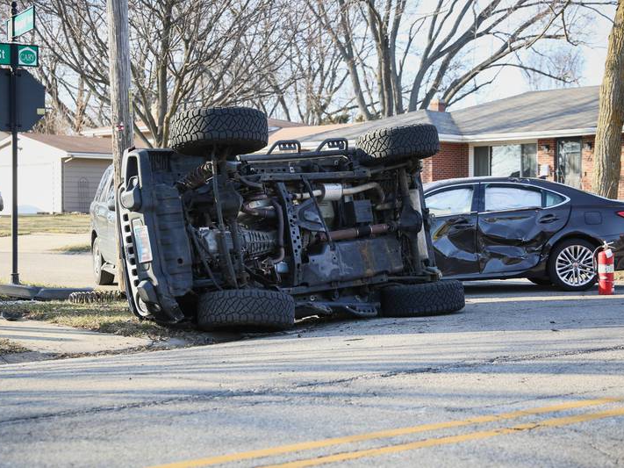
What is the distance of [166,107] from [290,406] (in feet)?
51.5

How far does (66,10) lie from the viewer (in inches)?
728

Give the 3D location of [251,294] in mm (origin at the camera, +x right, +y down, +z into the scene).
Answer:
(-560, 560, 8460)

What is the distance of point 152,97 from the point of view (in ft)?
76.7

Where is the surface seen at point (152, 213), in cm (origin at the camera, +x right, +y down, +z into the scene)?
(-151, -19, 867)

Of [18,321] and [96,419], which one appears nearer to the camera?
[96,419]

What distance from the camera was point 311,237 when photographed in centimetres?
955

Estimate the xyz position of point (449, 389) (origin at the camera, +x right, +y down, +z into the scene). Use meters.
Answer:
(0.90, 1.01, 5.98)

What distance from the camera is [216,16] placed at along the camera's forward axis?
18.5 meters

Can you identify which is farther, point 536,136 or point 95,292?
point 536,136

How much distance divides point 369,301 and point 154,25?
1085 cm

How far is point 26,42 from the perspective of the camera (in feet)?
67.6

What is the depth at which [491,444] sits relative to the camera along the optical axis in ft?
15.4

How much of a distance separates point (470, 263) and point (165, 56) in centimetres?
934

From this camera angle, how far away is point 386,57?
3997 centimetres

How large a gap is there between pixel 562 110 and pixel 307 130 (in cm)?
1259

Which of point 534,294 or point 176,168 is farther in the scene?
point 534,294

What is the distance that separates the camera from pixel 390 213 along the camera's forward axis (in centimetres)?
1038

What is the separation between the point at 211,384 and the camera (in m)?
6.23

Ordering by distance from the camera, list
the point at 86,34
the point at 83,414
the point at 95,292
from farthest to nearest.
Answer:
the point at 86,34, the point at 95,292, the point at 83,414

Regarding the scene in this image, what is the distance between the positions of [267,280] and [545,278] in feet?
16.5

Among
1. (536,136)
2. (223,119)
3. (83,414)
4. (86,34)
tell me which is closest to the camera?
(83,414)

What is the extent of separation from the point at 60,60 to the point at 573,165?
57.3 ft
